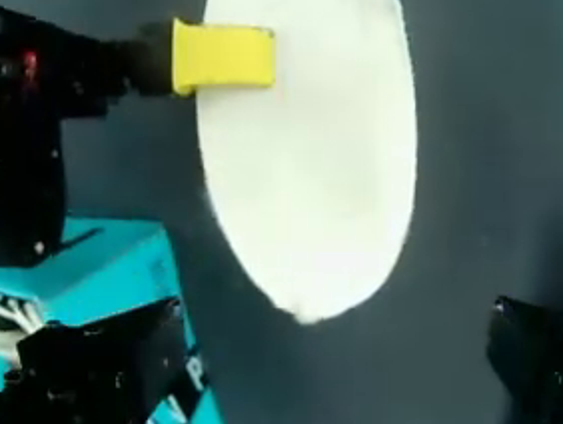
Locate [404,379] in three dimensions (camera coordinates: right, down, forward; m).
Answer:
(0.107, 0.155, 0.354)

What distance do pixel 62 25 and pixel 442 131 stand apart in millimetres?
361

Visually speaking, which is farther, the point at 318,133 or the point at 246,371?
the point at 246,371

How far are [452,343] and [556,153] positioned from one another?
0.179 meters

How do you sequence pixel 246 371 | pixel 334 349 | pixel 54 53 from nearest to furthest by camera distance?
pixel 54 53 < pixel 334 349 < pixel 246 371

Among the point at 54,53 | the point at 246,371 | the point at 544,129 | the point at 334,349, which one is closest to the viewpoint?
the point at 54,53

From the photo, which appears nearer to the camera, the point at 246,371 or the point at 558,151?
the point at 558,151

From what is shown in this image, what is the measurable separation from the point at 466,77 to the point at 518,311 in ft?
0.726

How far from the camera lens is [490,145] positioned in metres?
0.272

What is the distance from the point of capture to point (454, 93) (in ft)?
0.880

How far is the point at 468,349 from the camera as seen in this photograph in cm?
32.7

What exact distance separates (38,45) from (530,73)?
0.961 ft

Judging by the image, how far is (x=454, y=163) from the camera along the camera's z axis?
0.932 feet

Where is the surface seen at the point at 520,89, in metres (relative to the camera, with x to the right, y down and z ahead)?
(0.166, -0.083, 0.253)

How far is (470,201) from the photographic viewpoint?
0.948ft

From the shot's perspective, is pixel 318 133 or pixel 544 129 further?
pixel 544 129

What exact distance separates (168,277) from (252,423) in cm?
19.2

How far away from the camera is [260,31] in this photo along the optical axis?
14.4cm

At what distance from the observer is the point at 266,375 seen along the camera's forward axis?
394 millimetres

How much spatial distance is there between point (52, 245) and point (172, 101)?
0.188 m

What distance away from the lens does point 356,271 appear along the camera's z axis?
0.539 ft

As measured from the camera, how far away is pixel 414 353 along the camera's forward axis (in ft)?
1.123

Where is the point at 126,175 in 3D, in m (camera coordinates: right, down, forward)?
(-0.142, -0.031, 0.369)
